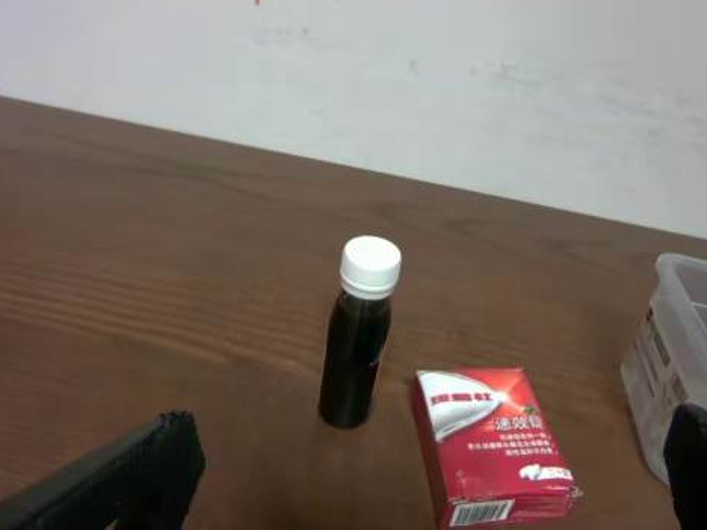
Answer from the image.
The bottle is roughly 2.9 centimetres across.
The camera is separated from the red carton by 24.4 centimetres.
